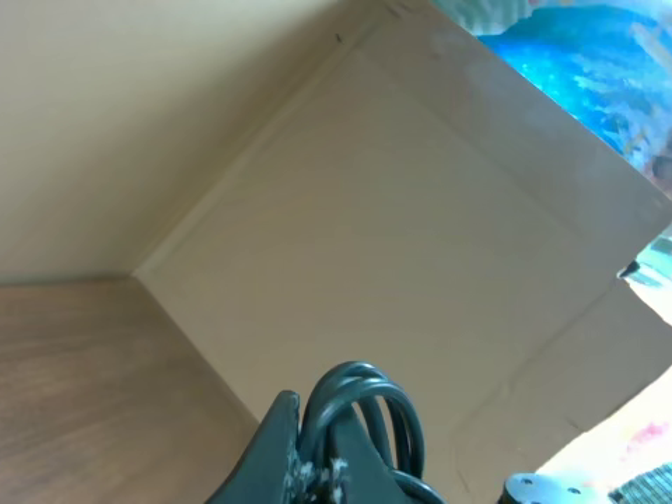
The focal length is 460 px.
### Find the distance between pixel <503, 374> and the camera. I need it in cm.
roughly 80 centimeters

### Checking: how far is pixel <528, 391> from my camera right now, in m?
roughly 0.79 meters

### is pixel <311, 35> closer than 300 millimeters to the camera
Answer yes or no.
no

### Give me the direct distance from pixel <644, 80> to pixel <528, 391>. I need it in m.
roughly 2.18 meters

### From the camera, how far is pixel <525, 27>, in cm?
roughly 239 centimeters

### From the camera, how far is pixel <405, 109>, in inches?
roughly 33 inches

